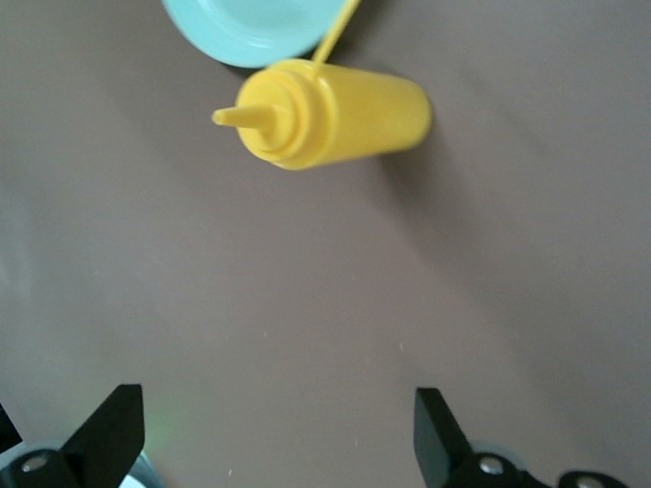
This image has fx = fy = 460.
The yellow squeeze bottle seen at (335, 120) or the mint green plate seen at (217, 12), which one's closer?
The yellow squeeze bottle.
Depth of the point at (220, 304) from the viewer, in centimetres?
44.0 cm.
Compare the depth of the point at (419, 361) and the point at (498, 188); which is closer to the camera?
The point at (498, 188).
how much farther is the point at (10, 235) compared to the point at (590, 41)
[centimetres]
33.9 cm.
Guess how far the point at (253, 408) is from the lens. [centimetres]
45.0 cm.
